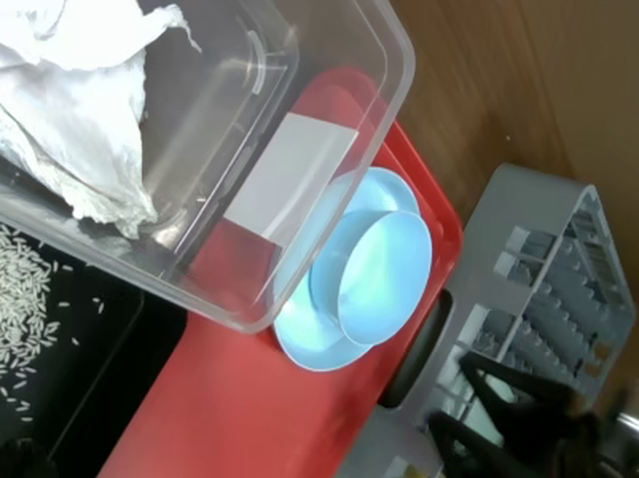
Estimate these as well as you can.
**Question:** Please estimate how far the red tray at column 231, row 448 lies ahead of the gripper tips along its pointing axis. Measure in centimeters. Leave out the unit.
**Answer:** 26.9

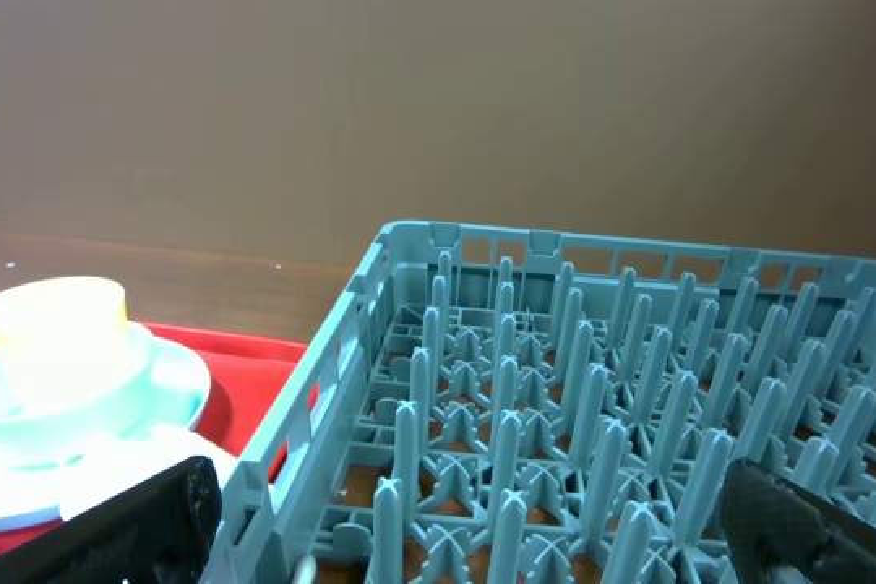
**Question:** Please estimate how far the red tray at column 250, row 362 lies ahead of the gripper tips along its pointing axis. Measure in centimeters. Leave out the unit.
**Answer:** 30.2

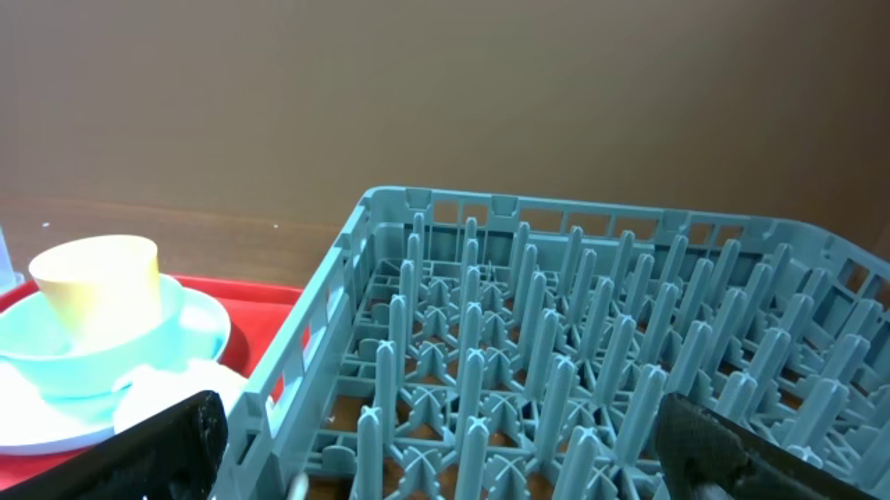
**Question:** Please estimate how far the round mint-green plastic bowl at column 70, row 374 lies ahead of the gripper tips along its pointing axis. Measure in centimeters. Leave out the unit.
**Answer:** 15.9

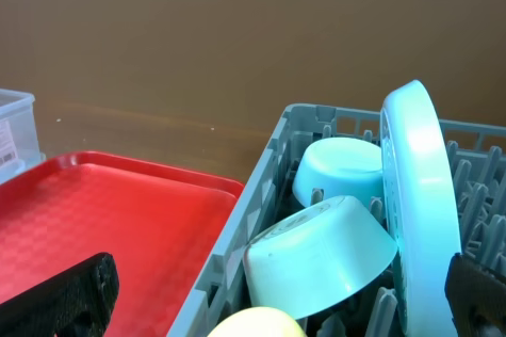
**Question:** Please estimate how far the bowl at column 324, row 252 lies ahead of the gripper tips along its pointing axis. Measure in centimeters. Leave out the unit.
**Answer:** 9.3

